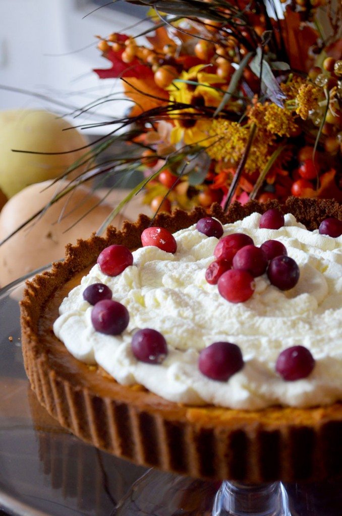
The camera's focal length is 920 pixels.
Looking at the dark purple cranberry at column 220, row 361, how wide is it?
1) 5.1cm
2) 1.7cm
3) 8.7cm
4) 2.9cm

2) 1.7cm

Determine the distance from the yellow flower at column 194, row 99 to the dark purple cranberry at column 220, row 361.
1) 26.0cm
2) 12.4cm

1) 26.0cm

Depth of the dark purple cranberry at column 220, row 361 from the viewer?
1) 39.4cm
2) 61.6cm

1) 39.4cm

